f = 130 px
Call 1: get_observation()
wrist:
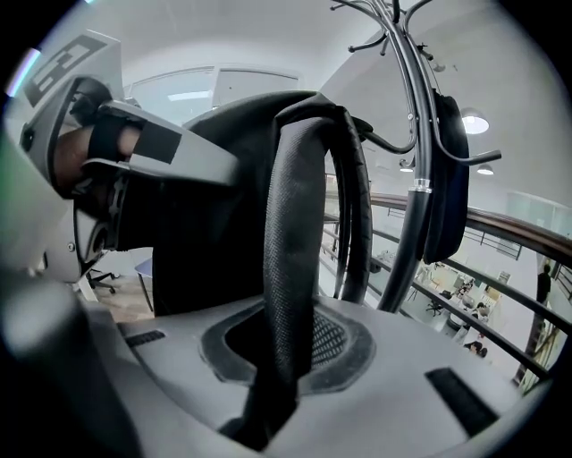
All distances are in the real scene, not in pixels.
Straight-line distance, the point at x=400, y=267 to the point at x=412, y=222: 8.4 cm.
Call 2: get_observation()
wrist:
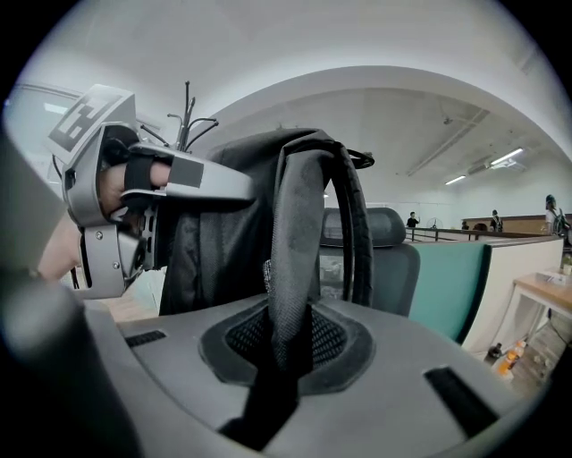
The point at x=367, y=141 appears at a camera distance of 301.4 cm.
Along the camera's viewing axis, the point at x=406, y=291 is 38.0 cm out.
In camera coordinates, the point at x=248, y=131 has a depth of 248.9 cm.
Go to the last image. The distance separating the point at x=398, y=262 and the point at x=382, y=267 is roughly 6.9 cm.
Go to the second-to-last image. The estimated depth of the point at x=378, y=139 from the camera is 15.6 cm.
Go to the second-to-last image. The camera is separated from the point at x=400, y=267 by 19.9 cm.
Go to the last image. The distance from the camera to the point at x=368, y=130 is 259.4 cm.
